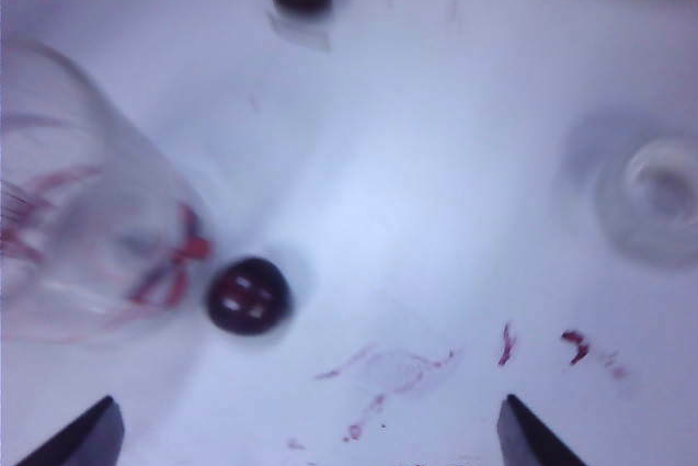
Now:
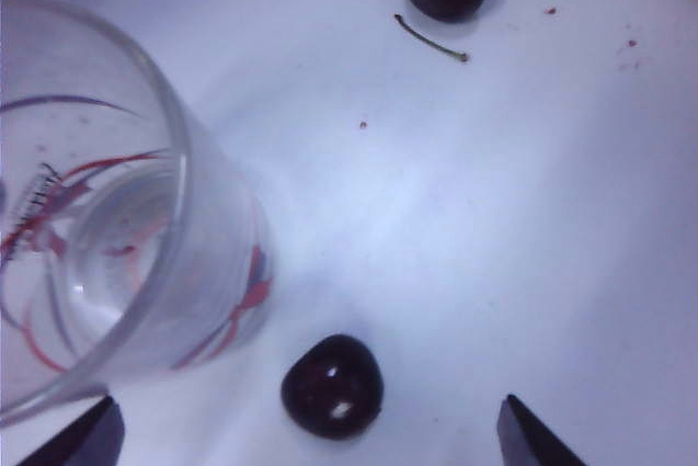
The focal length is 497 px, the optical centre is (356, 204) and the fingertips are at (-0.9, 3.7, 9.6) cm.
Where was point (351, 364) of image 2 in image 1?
[262, 279]
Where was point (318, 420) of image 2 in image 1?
[237, 322]
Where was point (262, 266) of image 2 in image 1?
[197, 225]
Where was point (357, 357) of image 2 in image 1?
[265, 272]
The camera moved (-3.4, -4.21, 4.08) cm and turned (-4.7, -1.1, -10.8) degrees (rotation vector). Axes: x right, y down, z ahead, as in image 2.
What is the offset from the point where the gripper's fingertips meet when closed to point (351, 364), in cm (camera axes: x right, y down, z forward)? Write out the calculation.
Match in image 1: (262, 279)
Lens distortion: small
Corrected for the turn = (262, 279) rotated by (4.7, 1.1, 10.8) degrees = (264, 220)
Disparity in y = 220 - 364 = -144 px
Pixels from centre = 220 - 204 = 16 px
Depth = (focal length * move down - pixels from centre * move ahead) / disparity = (497 * (-4.21) - 16 * 4.08) / (-144) = (-2092.37 - 65.28) / (-144) = -2157.65 / (-144) = 15.0 cm
Right of the camera = (x - centre x) * depth / focal length = (351 - 356) * 15.0 / 497 = -0.2 cm
Down from the camera = (y - centre y) * depth / focal length = (364 - 204) * 15.0 / 497 = 4.8 cm
Offset = (right, down, depth) - fingertips = (-0.2, 4.8, 15.0) - (-0.9, 3.7, 9.6) = (0.7, 1.1, 5.4) cm
Between the fingers? no
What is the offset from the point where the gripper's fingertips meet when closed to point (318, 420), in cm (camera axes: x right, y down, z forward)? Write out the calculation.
Match in image 1: (237, 322)
Lens distortion: small
Corrected for the turn = (237, 322) rotated by (4.7, 1.1, 10.8) degrees = (233, 257)
Disparity in y = 257 - 420 = -163 px
Pixels from centre = 257 - 204 = 53 px
Depth = (focal length * move down - pixels from centre * move ahead) / disparity = (497 * (-4.21) - 53 * 4.08) / (-163) = (-2092.37 - 216.24) / (-163) = -2308.61 / (-163) = 14.2 cm
Right of the camera = (x - centre x) * depth / focal length = (318 - 356) * 14.2 / 497 = -1.1 cm
Down from the camera = (y - centre y) * depth / focal length = (420 - 204) * 14.2 / 497 = 6.2 cm
Offset = (right, down, depth) - fingertips = (-1.1, 6.2, 14.2) - (-0.9, 3.7, 9.6) = (-0.2, 2.5, 4.6) cm
Between the fingers? no
